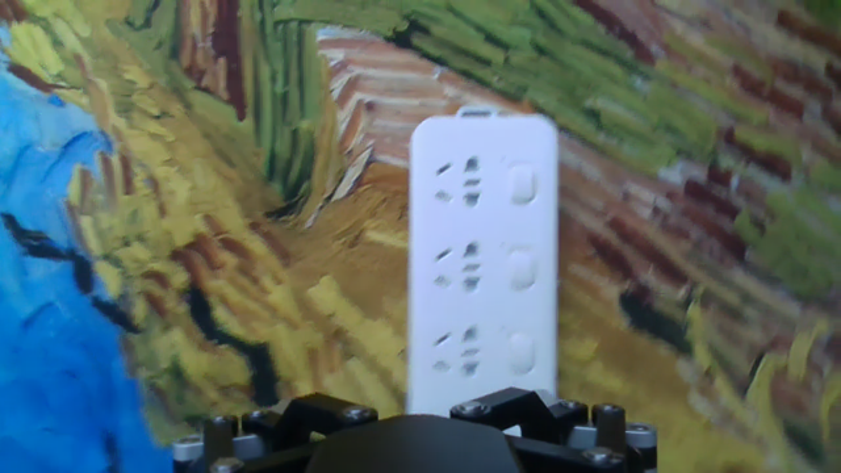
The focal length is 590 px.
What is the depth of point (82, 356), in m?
0.310
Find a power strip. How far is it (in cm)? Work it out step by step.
Position in the image: (482, 172)
Edge pixels: (410, 260), (556, 263)
Span in the image = sqrt((556 - 410)^2 + (263 - 260)^2) = 146 px
Physical span: about 7.2 cm
Depth = focal length * physical span / span in the image = 590 * 7.2 / 146 = 29.1 cm
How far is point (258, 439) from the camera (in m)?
0.139
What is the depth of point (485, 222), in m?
0.291
